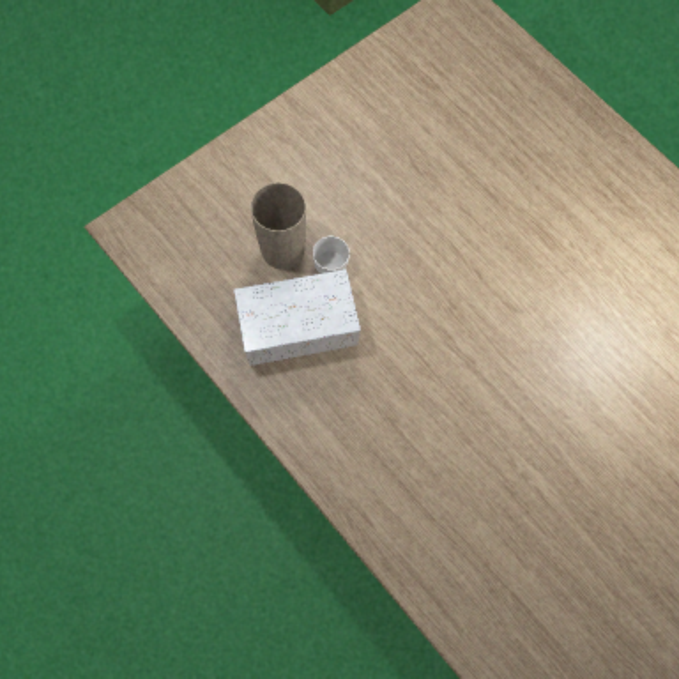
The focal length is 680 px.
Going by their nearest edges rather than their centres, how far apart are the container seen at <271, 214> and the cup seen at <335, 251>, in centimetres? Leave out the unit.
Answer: 1.7
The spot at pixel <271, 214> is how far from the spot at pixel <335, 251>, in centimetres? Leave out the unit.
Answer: 12.5
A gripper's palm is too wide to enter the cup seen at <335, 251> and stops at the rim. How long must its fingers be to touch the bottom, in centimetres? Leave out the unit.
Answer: 4.6
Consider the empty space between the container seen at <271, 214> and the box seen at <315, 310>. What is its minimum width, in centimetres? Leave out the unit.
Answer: 4.8
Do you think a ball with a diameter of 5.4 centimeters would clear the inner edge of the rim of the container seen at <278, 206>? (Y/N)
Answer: Y
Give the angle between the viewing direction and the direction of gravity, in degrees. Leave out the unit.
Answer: 18
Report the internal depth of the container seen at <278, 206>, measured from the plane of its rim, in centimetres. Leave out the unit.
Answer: 14.6
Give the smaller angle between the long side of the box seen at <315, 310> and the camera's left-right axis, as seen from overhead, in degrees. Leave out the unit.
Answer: 12
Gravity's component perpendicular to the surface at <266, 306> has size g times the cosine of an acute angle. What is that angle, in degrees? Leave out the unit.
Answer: 0
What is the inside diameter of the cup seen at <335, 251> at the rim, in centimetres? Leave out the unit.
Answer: 5.8
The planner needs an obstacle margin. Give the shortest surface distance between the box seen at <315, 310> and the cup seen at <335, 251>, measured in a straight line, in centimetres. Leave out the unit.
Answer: 1.4
